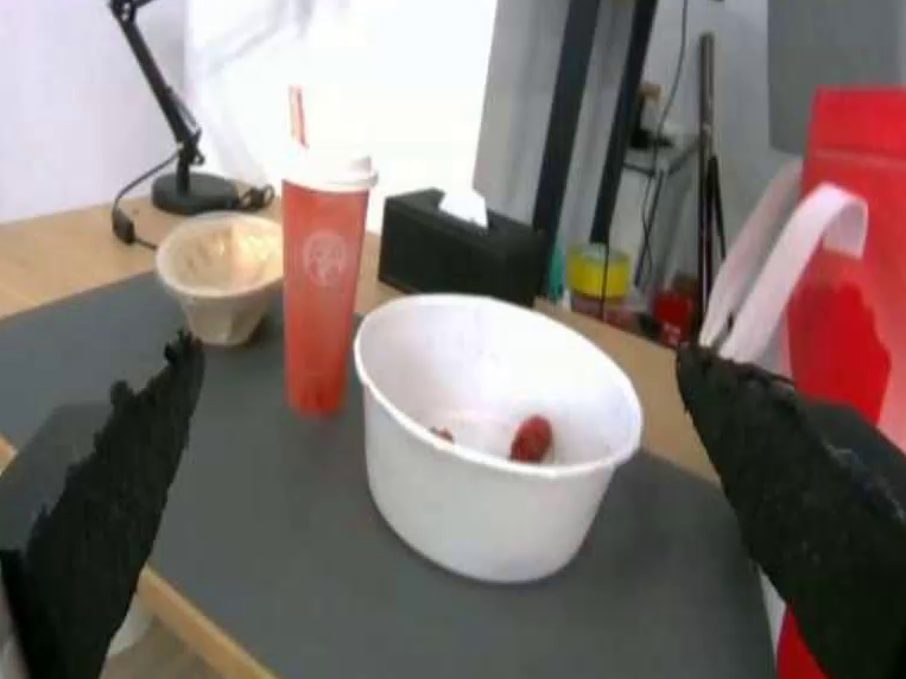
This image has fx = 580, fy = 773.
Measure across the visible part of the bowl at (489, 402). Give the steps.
Physical size ~ 23.1 cm
Opposite edges: (407, 543), (541, 314)
Size in the image = sqrt((541 - 407)**2 + (543 - 314)**2) = 265 px
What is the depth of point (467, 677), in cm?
37.3
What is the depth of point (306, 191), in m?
0.48
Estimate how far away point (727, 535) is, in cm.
52.3
